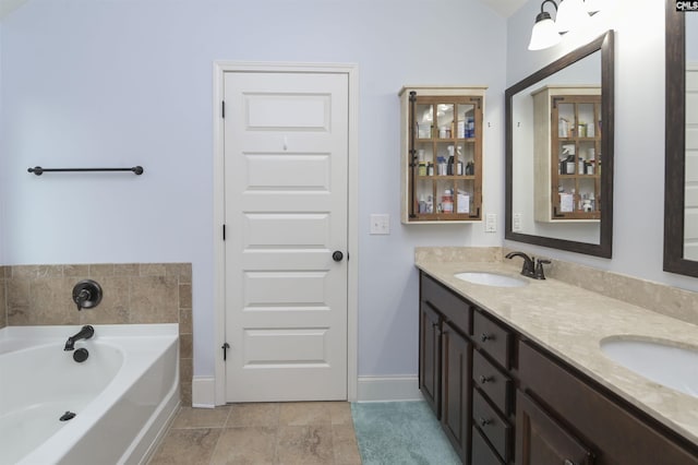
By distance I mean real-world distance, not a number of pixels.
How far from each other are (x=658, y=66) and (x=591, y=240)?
719 millimetres

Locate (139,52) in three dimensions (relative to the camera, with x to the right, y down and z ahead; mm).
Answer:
(-1308, -1117, 2180)

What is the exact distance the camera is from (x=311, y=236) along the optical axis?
227 cm

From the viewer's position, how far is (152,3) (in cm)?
216

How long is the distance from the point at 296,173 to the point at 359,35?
97cm

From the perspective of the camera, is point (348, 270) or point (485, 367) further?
point (348, 270)

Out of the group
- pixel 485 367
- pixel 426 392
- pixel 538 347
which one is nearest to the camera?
pixel 538 347

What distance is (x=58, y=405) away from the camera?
202 cm

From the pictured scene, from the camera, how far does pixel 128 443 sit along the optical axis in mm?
1624

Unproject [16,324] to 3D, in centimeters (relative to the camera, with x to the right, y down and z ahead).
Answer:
(-209, 58, 221)

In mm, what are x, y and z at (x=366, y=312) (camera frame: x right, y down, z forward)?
(120, 533, 2326)

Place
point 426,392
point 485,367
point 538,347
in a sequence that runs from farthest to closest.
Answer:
point 426,392 → point 485,367 → point 538,347

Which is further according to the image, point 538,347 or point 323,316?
point 323,316

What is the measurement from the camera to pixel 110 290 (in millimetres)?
2215

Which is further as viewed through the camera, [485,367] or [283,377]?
[283,377]

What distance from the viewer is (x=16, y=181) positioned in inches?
85.4

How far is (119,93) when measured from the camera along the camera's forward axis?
218 cm

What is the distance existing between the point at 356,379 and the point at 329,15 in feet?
7.73

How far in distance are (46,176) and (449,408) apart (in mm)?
2723

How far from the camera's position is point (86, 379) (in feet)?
6.86

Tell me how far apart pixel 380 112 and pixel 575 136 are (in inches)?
43.8

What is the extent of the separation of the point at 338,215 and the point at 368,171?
1.13ft

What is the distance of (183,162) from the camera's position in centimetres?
222
